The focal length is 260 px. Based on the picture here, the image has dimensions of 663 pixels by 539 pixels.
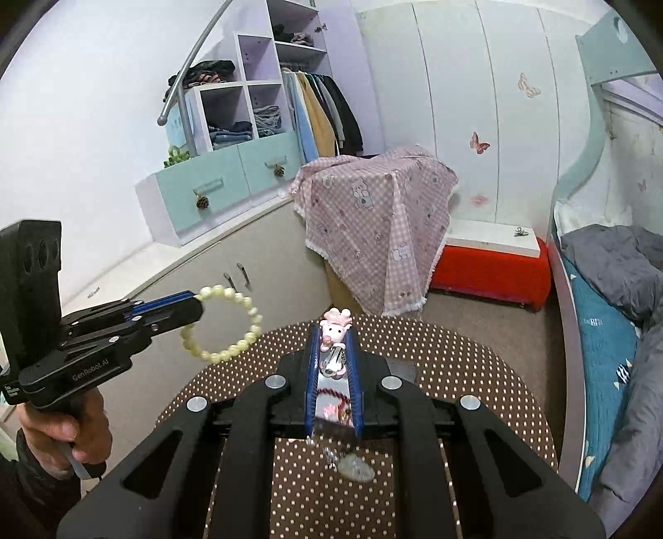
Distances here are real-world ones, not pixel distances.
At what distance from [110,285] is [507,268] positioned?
179.9 cm

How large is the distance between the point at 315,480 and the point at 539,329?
1.418m

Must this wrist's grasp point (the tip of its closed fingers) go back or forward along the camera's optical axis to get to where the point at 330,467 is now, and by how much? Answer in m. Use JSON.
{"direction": "forward", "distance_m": 0.101}

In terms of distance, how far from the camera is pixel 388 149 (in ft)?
4.864

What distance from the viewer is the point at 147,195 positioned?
81.1cm

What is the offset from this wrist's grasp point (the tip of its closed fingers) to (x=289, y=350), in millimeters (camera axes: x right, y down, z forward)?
(-68, 97, 279)

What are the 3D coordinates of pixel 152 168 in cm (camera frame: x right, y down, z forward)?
(-84.7, -48.4, 93.7)

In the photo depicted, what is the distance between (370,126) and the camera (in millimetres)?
1398

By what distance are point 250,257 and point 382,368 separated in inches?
36.86

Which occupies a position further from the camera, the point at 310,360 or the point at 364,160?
the point at 364,160

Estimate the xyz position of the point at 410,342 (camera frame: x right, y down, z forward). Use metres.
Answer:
(0.125, 0.111, 0.372)

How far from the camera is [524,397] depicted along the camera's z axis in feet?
0.759

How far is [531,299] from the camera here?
1098 mm

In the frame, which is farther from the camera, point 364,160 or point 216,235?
point 364,160

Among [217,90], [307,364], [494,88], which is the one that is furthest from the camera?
[494,88]

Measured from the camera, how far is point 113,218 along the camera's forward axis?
0.839m

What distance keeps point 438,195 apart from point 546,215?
75.7 centimetres

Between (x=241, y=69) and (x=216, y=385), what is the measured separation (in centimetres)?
117.8

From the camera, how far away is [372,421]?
0.219ft

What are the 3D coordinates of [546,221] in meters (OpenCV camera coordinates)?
(1.317, -0.299, 1.119)

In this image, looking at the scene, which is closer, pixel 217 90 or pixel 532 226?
pixel 217 90

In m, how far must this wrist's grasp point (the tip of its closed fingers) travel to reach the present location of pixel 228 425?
0.075

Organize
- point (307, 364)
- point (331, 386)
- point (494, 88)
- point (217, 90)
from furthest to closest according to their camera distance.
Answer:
point (494, 88), point (217, 90), point (331, 386), point (307, 364)

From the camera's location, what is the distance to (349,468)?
22.0cm

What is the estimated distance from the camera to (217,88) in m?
0.772

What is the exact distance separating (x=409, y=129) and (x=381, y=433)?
1.641 meters

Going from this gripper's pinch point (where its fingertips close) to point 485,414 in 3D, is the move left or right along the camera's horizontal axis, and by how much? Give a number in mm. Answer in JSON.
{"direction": "right", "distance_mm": 47}
